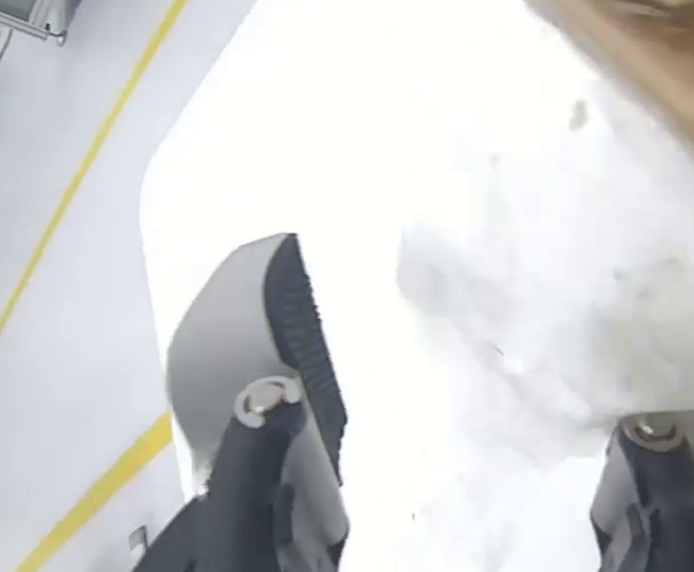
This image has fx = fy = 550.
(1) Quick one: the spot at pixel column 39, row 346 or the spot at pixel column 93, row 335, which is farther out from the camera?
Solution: The spot at pixel column 39, row 346
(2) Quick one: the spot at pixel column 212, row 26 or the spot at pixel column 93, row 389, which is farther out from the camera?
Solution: The spot at pixel column 93, row 389
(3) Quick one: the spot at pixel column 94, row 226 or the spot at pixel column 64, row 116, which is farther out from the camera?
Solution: The spot at pixel column 64, row 116
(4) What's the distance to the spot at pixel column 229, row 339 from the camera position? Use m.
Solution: 0.10 metres
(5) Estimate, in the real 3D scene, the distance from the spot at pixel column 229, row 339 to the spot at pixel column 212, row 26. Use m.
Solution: 2.08 metres
